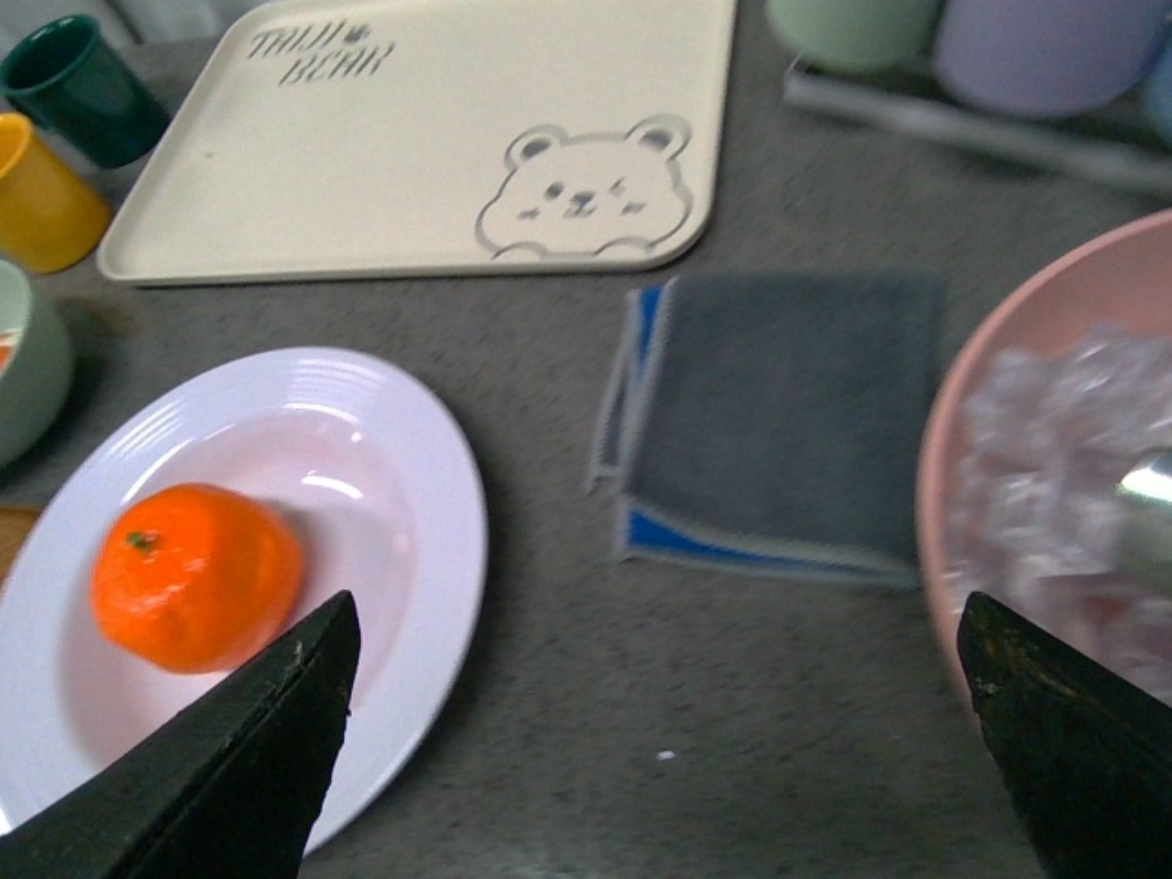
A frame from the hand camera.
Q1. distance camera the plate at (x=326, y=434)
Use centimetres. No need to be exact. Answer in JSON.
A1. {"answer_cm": 33}

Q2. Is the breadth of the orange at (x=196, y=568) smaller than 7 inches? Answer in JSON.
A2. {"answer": true}

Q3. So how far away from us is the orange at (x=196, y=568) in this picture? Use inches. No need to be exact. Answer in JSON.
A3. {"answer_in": 11}

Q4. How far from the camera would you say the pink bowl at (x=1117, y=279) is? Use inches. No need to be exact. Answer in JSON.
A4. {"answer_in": 8}

